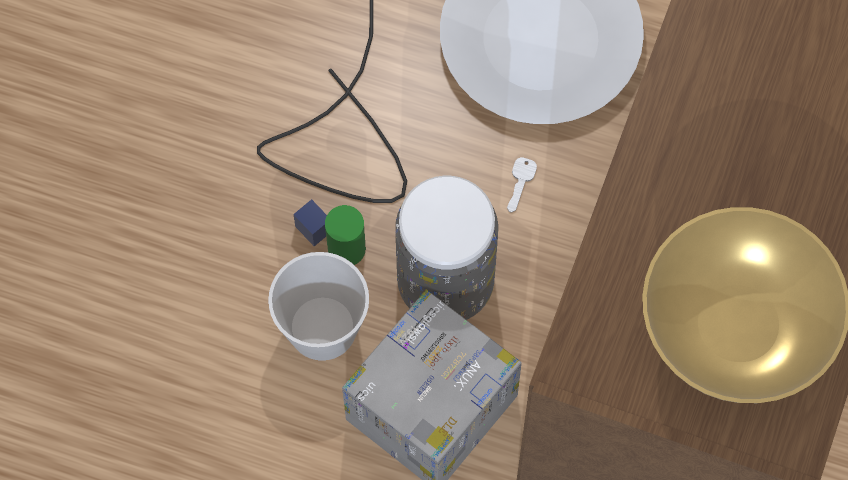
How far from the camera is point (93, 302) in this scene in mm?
2083

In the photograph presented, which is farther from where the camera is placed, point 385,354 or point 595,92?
point 595,92

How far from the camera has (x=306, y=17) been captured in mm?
2178

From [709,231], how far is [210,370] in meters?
0.506

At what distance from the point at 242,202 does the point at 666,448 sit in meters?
0.519

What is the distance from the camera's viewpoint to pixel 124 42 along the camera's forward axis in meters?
2.169

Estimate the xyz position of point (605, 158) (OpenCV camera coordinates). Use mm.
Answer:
(162, -73, 2129)

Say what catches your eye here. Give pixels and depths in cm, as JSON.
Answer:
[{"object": "cup", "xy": [319, 304], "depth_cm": 207.7}, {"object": "block", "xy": [311, 222], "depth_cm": 207.5}]

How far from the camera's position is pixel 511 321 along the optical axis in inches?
81.73

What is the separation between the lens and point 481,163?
2.127m

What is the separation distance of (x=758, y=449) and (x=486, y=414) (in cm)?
30.3

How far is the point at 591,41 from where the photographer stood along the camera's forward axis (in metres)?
2.164

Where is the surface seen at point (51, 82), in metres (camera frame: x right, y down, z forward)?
(-0.336, -0.142, 2.156)

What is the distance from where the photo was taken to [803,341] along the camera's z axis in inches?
69.40

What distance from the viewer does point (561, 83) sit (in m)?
2.150

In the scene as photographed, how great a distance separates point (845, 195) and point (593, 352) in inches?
9.11

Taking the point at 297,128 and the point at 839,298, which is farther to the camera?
the point at 297,128

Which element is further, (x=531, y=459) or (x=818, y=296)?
(x=531, y=459)
